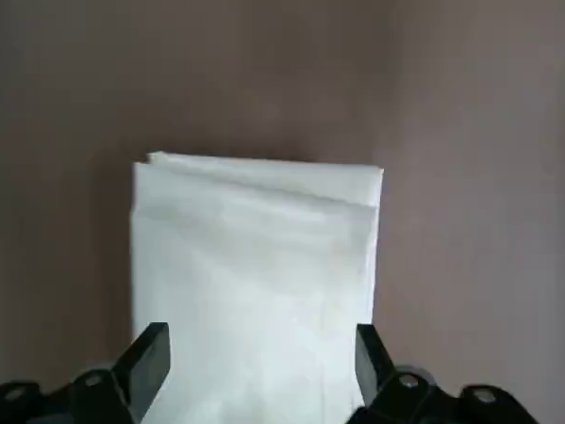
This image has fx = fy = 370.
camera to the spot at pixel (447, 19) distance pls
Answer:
13.1 inches
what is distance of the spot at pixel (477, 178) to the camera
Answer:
14.6 inches
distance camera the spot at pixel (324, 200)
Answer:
10.8 inches
